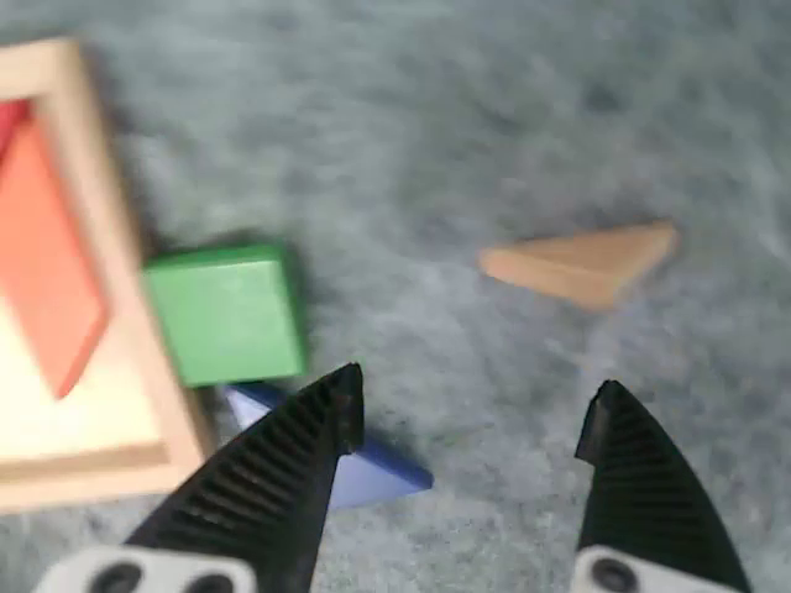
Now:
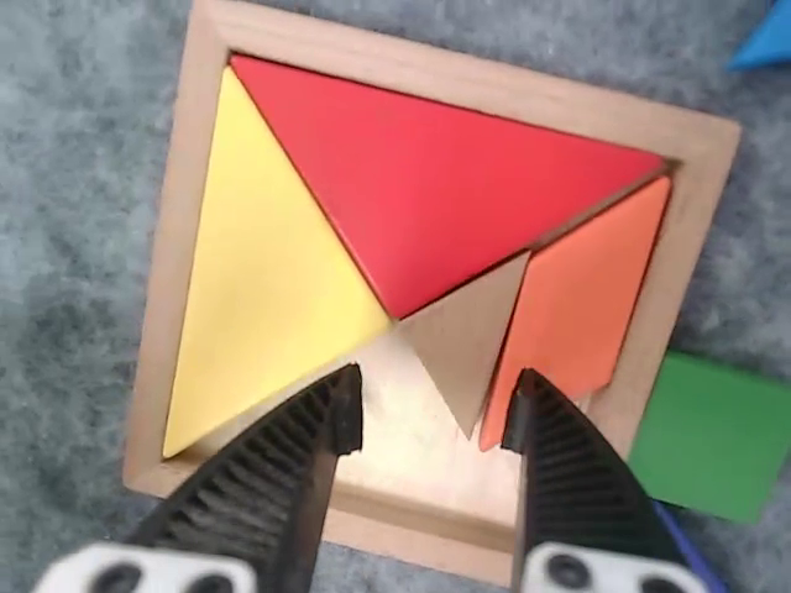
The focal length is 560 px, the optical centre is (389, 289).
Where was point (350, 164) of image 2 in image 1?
out of view
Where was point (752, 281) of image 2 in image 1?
[181, 171]
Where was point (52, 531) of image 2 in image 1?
out of view
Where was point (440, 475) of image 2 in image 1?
[63, 425]
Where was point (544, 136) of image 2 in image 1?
out of view
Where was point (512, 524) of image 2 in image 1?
[137, 441]
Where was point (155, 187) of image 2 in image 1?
out of view
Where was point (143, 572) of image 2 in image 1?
on the gripper
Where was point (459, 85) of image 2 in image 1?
out of view
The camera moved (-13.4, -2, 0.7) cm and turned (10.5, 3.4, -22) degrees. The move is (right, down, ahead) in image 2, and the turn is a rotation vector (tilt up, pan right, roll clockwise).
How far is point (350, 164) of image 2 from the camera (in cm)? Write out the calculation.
Same point in image 1: out of view, so can't triangulate
Estimated depth: about 12.6 cm
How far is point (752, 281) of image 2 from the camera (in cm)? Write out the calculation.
Same point in image 1: (181, 171)
Lens distortion: small
Without the rotation = (181, 171) rotated by (-10.5, -3.4, 22) degrees = (191, 197)
Disparity in x = 191 - 752 = -561 px
Pixels from centre = 191 - 389 = -198 px
Depth = (focal length * move right - pixels from centre * move ahead) / disparity = (560 * (-13.4) - (-198) * 0.7) / (-561) = (-7504 - (-138.6)) / (-561) = -7365.4 / (-561) = 13.1 cm
